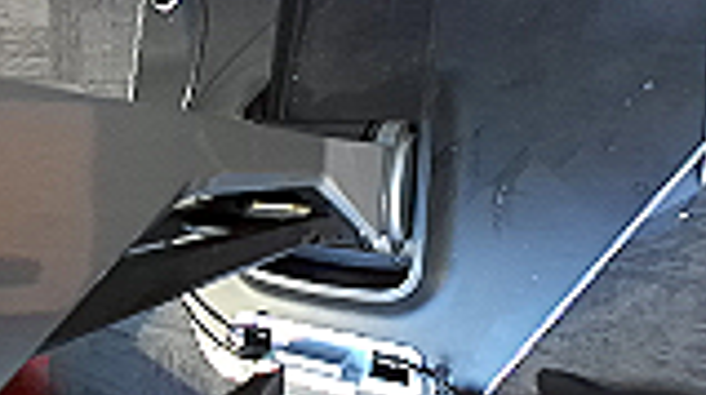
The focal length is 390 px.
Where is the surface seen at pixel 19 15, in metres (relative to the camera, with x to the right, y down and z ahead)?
(-0.882, -0.483, 1.002)

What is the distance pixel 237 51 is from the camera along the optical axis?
0.48m

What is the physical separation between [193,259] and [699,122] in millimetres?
403

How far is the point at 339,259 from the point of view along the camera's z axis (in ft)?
1.50

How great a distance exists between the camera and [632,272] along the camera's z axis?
58.7 centimetres

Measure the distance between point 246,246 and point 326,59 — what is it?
1.127 ft

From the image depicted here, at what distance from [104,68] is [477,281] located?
98.2 cm

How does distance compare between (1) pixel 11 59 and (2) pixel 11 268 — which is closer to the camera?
(2) pixel 11 268

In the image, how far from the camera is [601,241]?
34.6 cm

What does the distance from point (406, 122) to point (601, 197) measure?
0.19m

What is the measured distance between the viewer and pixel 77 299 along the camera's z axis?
0.11 metres

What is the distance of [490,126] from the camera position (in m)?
0.38

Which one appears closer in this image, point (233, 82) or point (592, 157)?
point (592, 157)

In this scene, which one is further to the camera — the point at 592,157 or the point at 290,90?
the point at 290,90

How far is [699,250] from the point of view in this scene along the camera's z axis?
560mm

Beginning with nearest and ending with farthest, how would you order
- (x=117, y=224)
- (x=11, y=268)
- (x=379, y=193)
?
(x=11, y=268) → (x=117, y=224) → (x=379, y=193)

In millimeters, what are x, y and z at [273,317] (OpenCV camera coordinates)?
(-93, 139, 447)

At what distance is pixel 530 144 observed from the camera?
1.210 feet

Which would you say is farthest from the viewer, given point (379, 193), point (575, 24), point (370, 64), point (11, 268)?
point (370, 64)

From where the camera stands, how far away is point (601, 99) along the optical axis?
0.35m

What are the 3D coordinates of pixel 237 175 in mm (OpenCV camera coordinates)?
(-51, -10, 169)

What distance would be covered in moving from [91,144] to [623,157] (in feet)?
1.28

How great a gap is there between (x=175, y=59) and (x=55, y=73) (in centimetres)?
70.6
